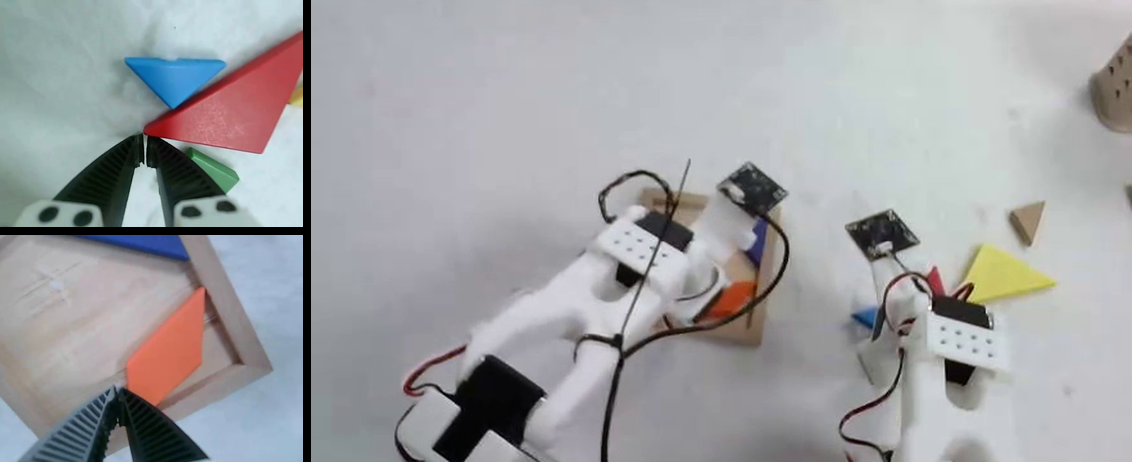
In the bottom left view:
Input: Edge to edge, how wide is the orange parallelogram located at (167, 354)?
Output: 28 mm.
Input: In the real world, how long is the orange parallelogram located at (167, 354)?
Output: 48 mm.
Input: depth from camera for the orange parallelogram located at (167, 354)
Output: 114 mm.
